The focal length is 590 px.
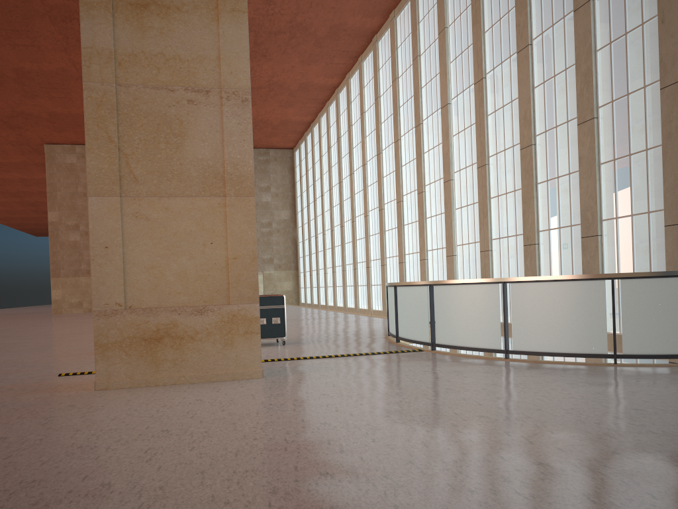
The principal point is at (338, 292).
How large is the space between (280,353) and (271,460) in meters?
9.71

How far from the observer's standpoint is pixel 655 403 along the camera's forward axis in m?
7.83

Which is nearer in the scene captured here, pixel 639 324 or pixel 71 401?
pixel 71 401

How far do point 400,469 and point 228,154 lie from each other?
25.2ft

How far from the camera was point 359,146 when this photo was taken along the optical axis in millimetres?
41416

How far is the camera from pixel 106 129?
35.1ft

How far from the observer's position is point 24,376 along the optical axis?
512 inches

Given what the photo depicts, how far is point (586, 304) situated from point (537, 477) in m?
7.28

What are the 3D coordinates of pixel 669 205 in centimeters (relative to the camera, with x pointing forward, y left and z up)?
(1489, -839, 221)

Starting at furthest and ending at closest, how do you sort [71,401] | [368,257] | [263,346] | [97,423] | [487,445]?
1. [368,257]
2. [263,346]
3. [71,401]
4. [97,423]
5. [487,445]

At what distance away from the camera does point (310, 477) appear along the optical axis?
5.32 metres

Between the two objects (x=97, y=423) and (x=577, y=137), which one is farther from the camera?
(x=577, y=137)

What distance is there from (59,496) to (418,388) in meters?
5.85

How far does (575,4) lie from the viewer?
1810 cm

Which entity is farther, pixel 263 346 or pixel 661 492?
pixel 263 346

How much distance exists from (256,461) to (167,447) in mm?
1266

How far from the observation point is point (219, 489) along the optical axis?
16.7ft

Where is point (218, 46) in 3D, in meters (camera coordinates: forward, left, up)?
(11.21, 2.30, 4.71)

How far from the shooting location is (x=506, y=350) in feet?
41.4

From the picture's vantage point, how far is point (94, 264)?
34.9 ft

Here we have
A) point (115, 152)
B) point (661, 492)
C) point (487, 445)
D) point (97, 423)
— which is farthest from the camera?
point (115, 152)

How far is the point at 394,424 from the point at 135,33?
8.61 metres

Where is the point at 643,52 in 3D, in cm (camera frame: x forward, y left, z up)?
(1565, -814, 641)
